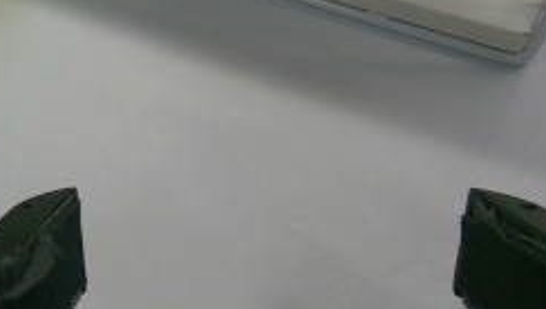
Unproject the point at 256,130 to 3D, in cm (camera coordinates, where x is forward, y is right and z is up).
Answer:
(19.0, -0.7, 0.9)

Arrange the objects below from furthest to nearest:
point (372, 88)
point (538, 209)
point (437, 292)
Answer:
point (372, 88), point (437, 292), point (538, 209)

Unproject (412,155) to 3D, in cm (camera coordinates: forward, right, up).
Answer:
(18.1, 5.0, -0.1)

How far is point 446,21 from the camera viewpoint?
198 mm

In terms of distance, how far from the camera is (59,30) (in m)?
0.227

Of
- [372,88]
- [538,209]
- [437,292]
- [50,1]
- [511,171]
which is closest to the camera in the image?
[538,209]

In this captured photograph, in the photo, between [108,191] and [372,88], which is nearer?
[108,191]

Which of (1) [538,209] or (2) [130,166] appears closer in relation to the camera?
(1) [538,209]

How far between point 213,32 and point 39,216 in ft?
0.510

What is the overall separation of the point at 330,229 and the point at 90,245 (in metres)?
0.084

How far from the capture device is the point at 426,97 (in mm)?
195

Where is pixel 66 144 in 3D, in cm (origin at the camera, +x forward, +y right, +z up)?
(19.0, -8.4, 0.4)

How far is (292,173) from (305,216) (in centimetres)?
1.8

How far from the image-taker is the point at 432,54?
207mm

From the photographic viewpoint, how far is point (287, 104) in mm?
196

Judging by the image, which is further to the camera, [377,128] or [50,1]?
[50,1]

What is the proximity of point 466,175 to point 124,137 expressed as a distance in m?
0.128

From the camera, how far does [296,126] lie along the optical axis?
0.623ft

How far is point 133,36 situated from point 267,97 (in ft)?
0.239

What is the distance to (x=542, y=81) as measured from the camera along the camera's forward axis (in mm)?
196

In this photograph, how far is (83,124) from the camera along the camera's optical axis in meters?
0.195

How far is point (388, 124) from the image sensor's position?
189mm

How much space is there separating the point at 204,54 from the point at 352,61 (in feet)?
0.205
